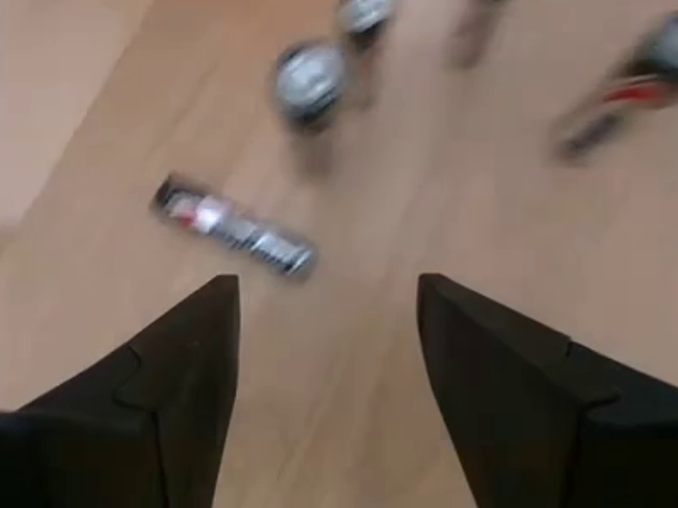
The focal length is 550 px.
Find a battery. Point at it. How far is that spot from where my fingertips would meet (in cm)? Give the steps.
Where the fingertips would meet: at (332, 304), depth ≈ 11.0 cm
Battery: at (184, 203), depth ≈ 14.8 cm
Forward = object depth - fingertip depth = 14.8 - 11.0 = 3.8 cm
Right of the fingertips ≈ -3.6 cm
Down from the fingertips ≈ -2.0 cm
Straight-line distance = √(forward² + right² + down²) = √(3.8² + (-3.6)² + (-2.0)²) = 5.6 cm
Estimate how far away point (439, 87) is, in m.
0.149
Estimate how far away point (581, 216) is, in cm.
13.8
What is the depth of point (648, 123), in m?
0.141
